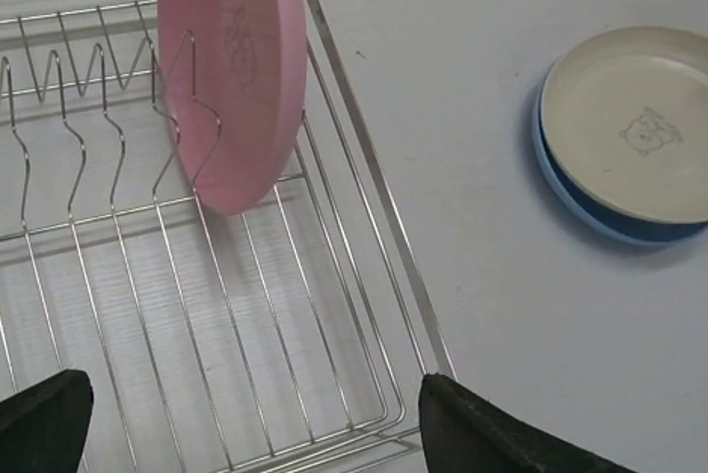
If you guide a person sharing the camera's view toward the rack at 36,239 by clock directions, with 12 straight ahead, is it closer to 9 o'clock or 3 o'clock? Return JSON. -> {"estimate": "9 o'clock"}
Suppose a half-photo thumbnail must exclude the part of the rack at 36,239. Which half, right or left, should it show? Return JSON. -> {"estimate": "right"}
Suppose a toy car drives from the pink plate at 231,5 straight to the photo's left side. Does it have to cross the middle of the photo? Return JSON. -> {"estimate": "no"}
